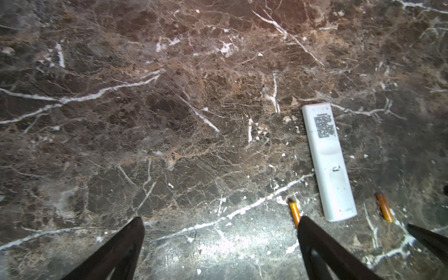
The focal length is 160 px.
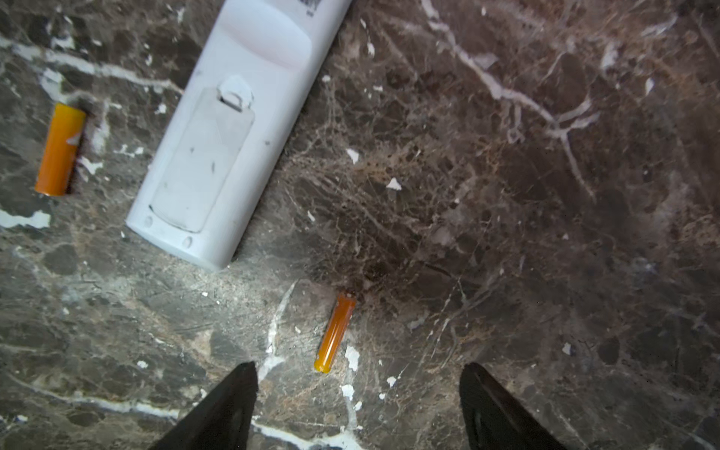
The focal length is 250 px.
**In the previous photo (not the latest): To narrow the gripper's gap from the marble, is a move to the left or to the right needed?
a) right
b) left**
b)

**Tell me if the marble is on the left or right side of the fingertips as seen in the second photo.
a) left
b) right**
b)

